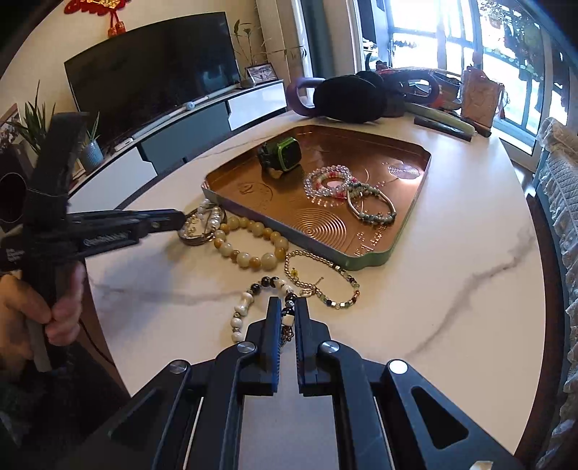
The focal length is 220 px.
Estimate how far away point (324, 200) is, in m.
0.237
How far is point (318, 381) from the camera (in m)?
0.062
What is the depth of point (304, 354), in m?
0.073
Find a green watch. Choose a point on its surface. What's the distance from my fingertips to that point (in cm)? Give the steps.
Where the fingertips would meet: pixel (289, 307), depth ≈ 12.9 cm
Green watch: pixel (284, 156), depth ≈ 27.2 cm
Ahead = object depth - fingertip depth = 27.2 - 12.9 = 14.3 cm
Right of the fingertips ≈ -0.6 cm
Down from the fingertips ≈ -15.3 cm
Straight-line distance = √(ahead² + right² + down²) = √(14.3² + (-0.6)² + (-15.3)²) = 21.0 cm
